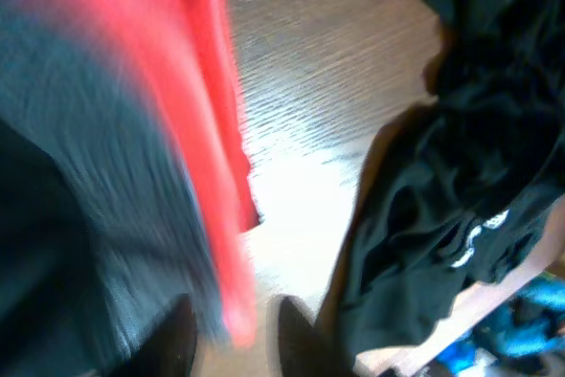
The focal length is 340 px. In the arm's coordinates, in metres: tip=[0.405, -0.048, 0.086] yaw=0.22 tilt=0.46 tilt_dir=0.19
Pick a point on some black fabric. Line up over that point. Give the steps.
Black fabric: at (476, 163)
Where the gripper would land: (155, 188)
Gap right in the picture ≈ 0.213 m
Gap up in the picture ≈ -0.013 m, after correcting for the viewing angle (in raw pixels, the point is above the landing spot)
Picture right, in the arm's axes = (cos(yaw), sin(yaw)) = (cos(0.22), sin(0.22)) = (0.976, 0.218)
Picture up, in the arm's axes = (-sin(yaw), cos(yaw)) = (-0.218, 0.976)
Move = gap right × picture right + gap up × picture up = 0.213 × (0.976, 0.218) + (-0.013) × (-0.218, 0.976) = (0.211, 0.034) m
New position = tip + move = (0.405, -0.048) + (0.211, 0.034) = (0.616, -0.014) m
Length of the move = √(0.211² + 0.034²) = 0.214 m
Lined up before the move (within 0.02 m)? 0.214 ≥ 0.02, so no
